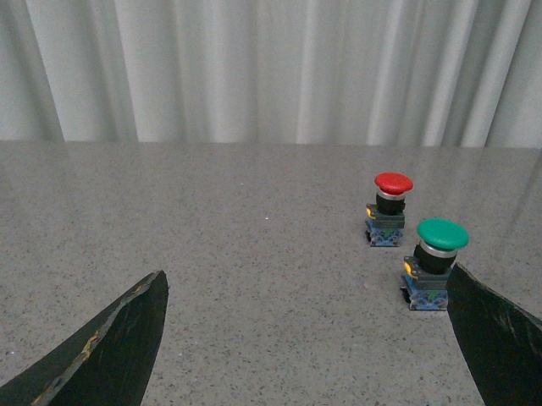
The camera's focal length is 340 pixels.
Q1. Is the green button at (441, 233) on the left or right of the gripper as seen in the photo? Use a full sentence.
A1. Measured against the claw, the green button at (441, 233) lies right.

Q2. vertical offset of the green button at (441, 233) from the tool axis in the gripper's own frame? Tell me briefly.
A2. The gripper should go 3.2 inches down.

